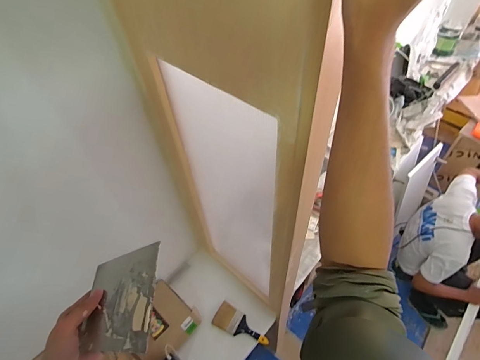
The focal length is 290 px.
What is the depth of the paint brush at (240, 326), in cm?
130.4
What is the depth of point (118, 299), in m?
0.39
